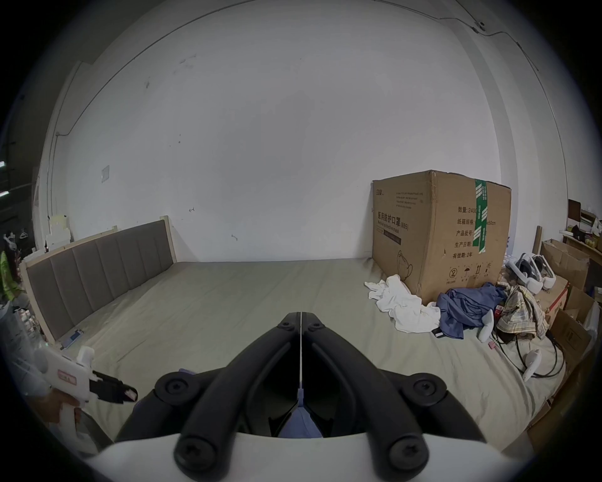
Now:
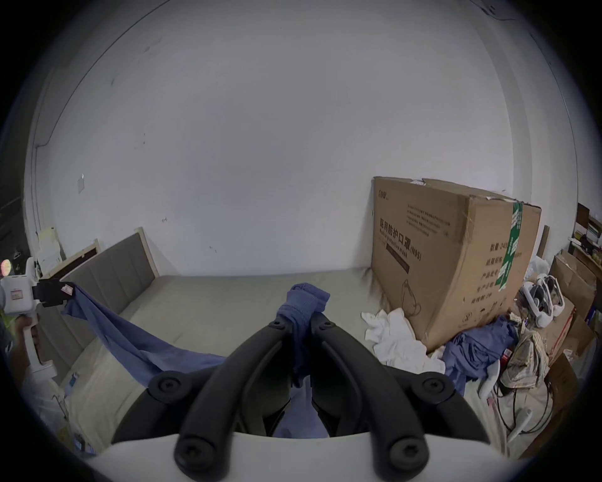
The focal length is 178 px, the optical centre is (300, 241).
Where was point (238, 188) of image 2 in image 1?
[263, 185]
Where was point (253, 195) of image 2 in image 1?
[274, 192]
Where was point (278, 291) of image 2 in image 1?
[289, 273]
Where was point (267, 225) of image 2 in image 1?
[285, 217]
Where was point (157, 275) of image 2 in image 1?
[175, 261]
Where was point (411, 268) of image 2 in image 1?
[402, 239]
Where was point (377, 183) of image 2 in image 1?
[374, 185]
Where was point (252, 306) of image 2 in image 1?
[270, 279]
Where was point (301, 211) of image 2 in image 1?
[313, 206]
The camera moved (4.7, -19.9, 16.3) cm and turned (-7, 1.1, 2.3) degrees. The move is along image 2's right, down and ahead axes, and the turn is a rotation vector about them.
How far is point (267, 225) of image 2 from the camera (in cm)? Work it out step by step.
Same point in image 1: (285, 217)
Lens distortion: small
Corrected for the turn = (285, 217) rotated by (7, -1.1, -2.3) degrees = (280, 195)
Parallax in y = 195 - 225 = -30 px
Pixels from centre = 195 - 241 = -46 px
Depth = (focal length * move down - pixels from centre * move ahead) / parallax = (178 * (-19.9) - (-46) * 16.3) / (-30) = (-3542.2 - (-749.8)) / (-30) = -2792.4 / (-30) = 93.1 cm
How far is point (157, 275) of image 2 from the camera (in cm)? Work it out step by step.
Same point in image 1: (175, 261)
Lens distortion: too large to triangulate
Depth by eye: about 107.0 cm
